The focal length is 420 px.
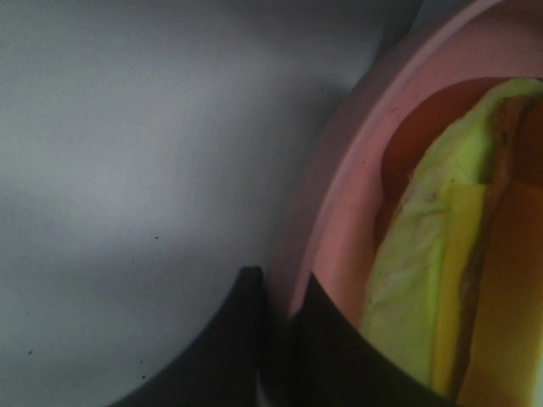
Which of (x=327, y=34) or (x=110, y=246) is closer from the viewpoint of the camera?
(x=110, y=246)

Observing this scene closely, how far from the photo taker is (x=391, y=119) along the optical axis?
129 millimetres

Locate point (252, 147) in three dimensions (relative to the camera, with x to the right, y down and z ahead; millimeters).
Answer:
(-10, -22, 230)

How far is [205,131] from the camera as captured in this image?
0.212 meters

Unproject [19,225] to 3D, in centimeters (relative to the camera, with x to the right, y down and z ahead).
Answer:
(-10.2, 1.5, 17.3)

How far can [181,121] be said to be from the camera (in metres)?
0.204

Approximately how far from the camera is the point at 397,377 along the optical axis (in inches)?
2.66

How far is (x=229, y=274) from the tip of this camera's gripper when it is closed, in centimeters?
12.2

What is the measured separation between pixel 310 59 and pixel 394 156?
13.0 cm

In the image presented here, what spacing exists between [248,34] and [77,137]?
9.7cm

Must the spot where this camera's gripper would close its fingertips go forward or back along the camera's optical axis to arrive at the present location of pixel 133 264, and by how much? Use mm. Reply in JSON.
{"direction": "forward", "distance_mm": 84}

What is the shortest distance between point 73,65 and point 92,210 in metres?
0.061

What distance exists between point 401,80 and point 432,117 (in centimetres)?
3.9

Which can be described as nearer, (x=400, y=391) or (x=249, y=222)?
(x=400, y=391)

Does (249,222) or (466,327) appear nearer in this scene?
(466,327)

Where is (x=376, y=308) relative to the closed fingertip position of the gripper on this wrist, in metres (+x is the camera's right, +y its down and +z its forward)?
(0.030, 0.004, 0.004)

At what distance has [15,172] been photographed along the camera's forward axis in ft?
0.554

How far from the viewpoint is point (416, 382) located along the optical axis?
66 millimetres

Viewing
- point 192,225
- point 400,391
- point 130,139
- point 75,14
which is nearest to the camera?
point 400,391

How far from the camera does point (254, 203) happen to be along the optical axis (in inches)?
9.40

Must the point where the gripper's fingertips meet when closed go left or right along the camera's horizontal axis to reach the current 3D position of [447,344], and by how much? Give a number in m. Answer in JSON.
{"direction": "right", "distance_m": 0.050}

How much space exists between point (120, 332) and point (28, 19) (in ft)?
0.468

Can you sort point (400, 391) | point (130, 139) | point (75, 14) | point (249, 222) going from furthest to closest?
point (249, 222) > point (130, 139) > point (75, 14) > point (400, 391)

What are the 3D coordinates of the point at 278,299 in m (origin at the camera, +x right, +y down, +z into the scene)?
(0.002, 0.025, 0.095)

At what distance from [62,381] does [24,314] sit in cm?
3.9

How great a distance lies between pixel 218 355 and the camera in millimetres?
74

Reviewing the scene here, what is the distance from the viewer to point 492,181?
0.121 metres
